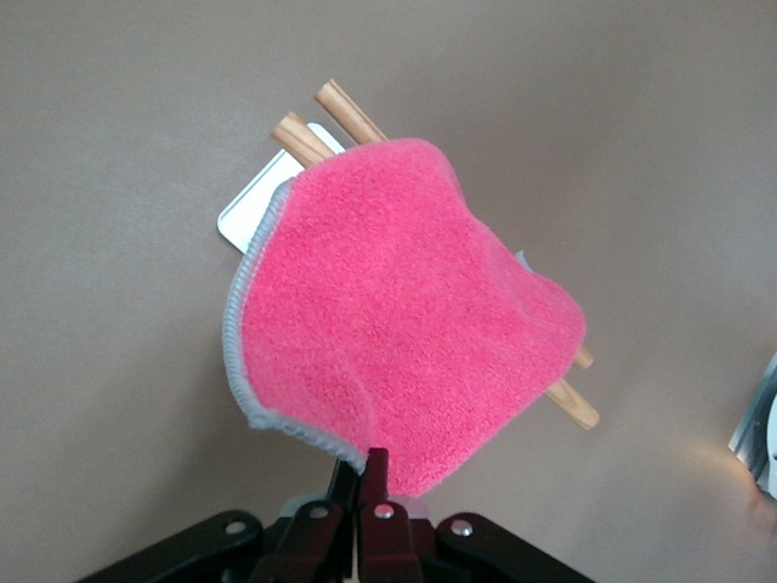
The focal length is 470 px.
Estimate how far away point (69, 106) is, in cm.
27.9
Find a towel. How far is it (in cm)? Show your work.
Location: (386, 327)
Endpoints: (270, 203), (483, 442)
Span in the image = √((483 - 270)² + (442 - 203)²) = 320 px
Actual span ≈ 12.0 cm
Distance = focal length × actual span / span in the image = 470 × 12.0 / 320 = 17.6 cm
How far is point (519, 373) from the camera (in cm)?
19.8
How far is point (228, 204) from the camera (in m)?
0.313
